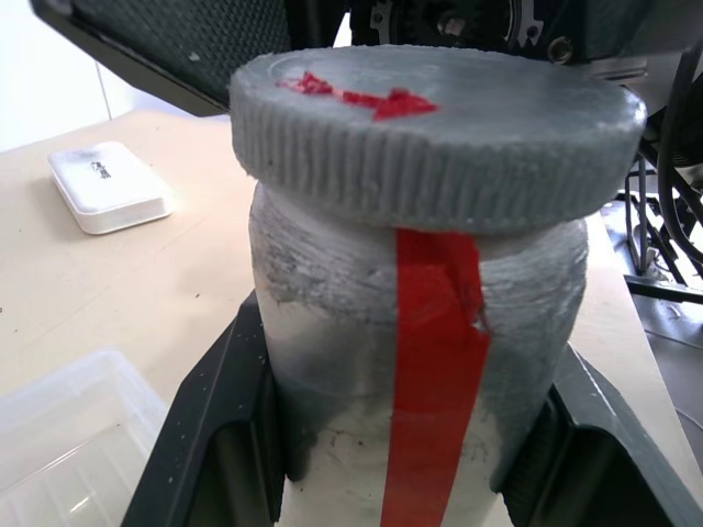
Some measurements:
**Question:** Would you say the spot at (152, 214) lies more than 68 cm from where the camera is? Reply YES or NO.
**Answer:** NO

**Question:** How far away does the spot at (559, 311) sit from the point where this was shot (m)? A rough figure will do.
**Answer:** The depth is 0.06 m.

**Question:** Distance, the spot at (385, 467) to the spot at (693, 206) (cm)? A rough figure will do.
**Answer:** 25 cm or so.

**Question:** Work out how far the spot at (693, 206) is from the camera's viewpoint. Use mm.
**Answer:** Roughly 229 mm from the viewpoint.

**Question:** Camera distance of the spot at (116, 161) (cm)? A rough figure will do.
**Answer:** That's 46 cm.

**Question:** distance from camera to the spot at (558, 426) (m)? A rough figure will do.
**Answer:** Roughly 0.06 m from the viewpoint.

